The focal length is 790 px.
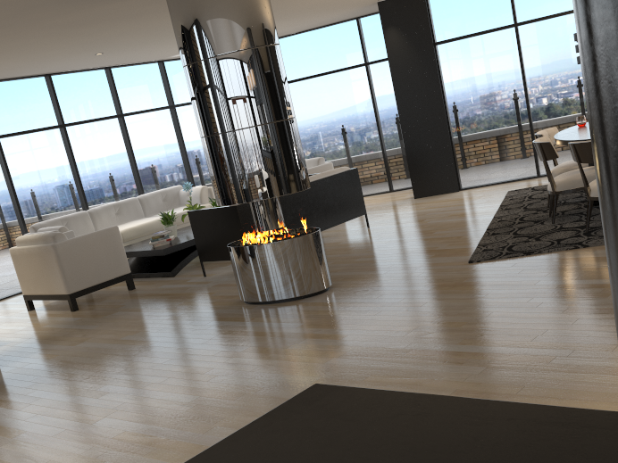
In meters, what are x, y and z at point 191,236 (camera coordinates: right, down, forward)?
(-1.43, 0.07, 9.70)

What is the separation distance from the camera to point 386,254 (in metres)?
7.80

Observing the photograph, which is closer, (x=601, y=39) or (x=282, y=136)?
(x=601, y=39)

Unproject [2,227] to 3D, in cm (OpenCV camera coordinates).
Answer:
(-401, -5, 1052)

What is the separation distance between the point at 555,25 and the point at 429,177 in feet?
8.44

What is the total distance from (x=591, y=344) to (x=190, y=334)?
10.9ft

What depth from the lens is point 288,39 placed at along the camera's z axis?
12861 millimetres

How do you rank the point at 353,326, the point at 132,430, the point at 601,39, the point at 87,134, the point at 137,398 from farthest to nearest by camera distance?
the point at 87,134 → the point at 353,326 → the point at 137,398 → the point at 132,430 → the point at 601,39

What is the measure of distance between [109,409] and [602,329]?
2.99m

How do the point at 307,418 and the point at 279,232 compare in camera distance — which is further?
the point at 279,232

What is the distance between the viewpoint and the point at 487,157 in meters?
11.0

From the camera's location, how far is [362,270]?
7.30m

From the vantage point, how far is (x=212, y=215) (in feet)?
27.6

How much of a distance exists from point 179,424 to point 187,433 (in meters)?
0.18

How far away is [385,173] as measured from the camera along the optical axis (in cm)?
1277

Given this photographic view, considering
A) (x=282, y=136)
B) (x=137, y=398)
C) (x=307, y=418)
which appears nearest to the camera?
(x=307, y=418)

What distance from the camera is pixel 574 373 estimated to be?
3.81 meters

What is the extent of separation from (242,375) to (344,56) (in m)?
8.51

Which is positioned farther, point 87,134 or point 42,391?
point 87,134

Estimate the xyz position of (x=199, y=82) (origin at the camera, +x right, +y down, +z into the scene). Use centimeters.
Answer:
(-89, -121, 657)

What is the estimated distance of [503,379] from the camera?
394cm

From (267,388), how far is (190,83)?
10.1ft

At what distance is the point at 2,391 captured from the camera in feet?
19.3
